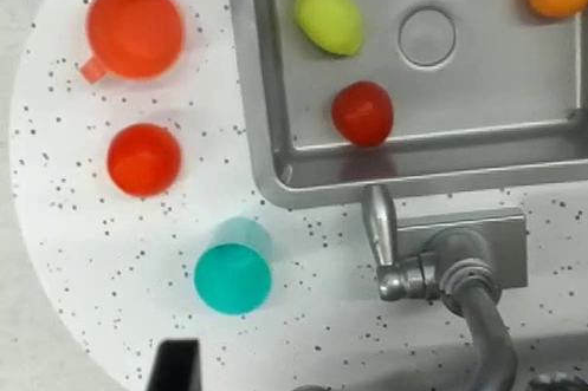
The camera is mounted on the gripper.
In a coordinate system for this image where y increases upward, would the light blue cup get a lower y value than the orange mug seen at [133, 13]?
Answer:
yes
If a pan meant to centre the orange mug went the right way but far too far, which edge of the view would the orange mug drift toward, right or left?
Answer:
right
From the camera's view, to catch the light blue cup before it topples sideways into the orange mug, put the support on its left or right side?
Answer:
left
